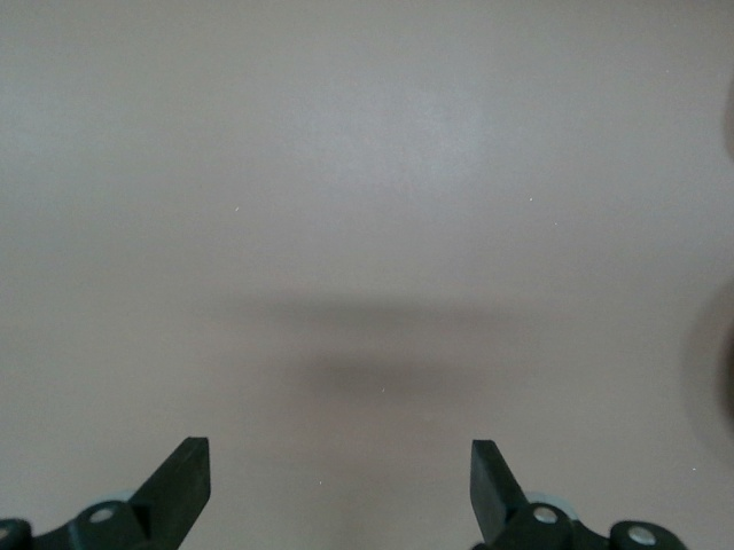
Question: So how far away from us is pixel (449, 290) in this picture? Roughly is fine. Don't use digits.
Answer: Fifty-two centimetres

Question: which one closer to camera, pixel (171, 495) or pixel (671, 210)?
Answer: Pixel (171, 495)

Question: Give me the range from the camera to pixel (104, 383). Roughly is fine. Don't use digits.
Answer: Fifty-seven centimetres

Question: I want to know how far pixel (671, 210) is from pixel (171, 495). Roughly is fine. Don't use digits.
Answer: Fifty-five centimetres

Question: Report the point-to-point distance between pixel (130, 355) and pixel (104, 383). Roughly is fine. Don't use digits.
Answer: Five centimetres

